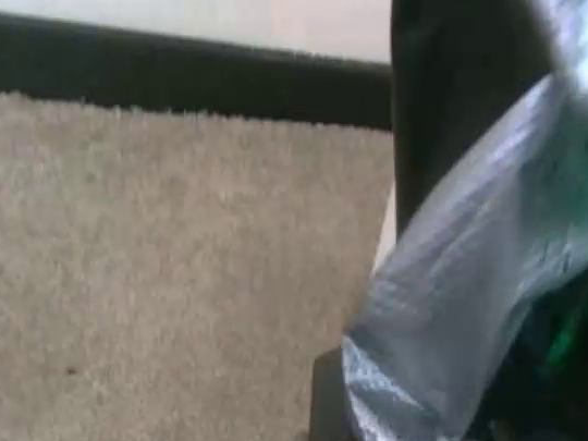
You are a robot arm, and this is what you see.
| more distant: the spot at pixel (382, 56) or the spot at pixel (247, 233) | spot at pixel (382, 56) |
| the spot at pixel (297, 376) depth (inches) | 13.8 |
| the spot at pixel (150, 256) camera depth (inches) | 14.8 |
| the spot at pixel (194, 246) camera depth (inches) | 15.2 |
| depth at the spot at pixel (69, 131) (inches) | 16.6 |
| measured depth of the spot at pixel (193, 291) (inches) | 14.4 |
